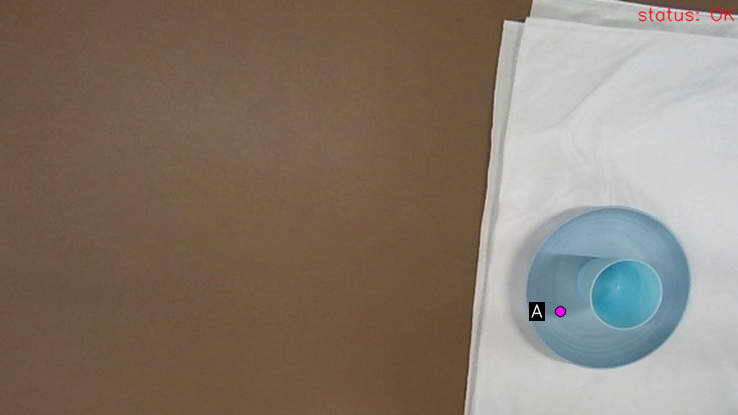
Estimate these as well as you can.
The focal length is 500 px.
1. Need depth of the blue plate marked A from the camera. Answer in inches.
24.0 in
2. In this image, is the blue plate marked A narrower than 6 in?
No
